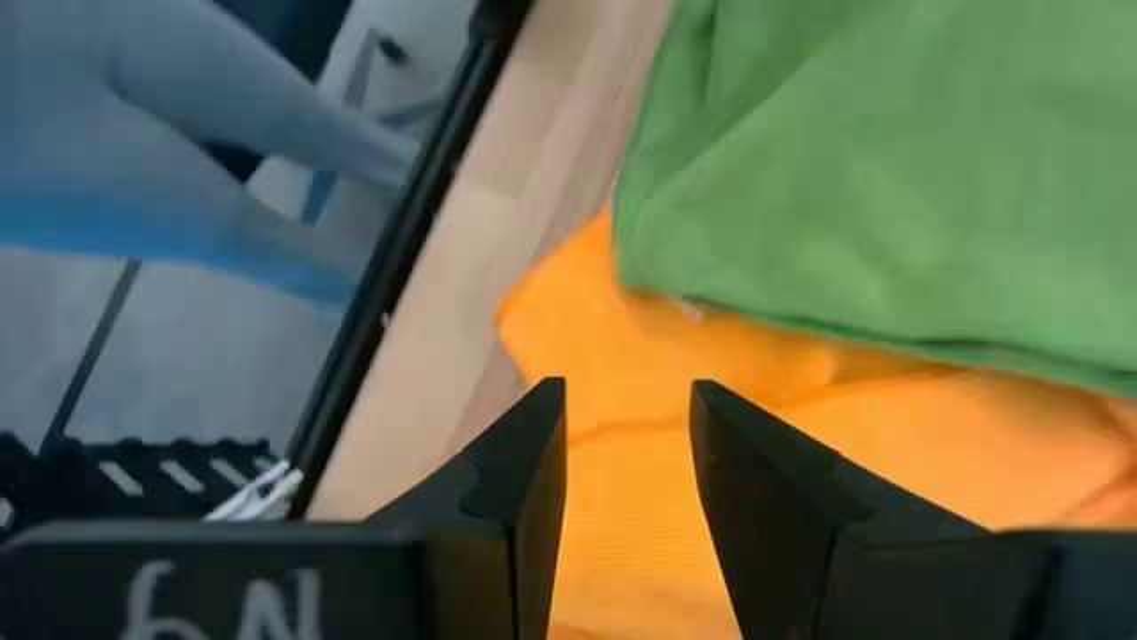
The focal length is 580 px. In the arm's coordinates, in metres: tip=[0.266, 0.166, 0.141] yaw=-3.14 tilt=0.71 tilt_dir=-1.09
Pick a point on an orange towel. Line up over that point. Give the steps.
Orange towel: at (644, 383)
Going straight down, the gripper lands at: (720, 449)
Error right in the image ≈ -0.028 m
Error up in the image ≈ 0.027 m
Image right, in the arm's axes = (cos(yaw), sin(yaw)) = (cos(-3.14), sin(-3.14)) = (-1.000, -0.002)
Image up, in the arm's axes = (-sin(yaw), cos(yaw)) = (0.002, -1.000)
Move = error right * image right + error up * image up = -0.028 * (-1.000, -0.002) + 0.027 * (0.002, -1.000) = (0.028, -0.027) m
New position = tip + move = (0.266, 0.166) + (0.028, -0.027) = (0.294, 0.139) m
Length of the move = sqrt(0.028^2 + (-0.027)^2) = 0.039 m
Lined up before the move (within 0.02 m)? 0.039 >= 0.02, so no
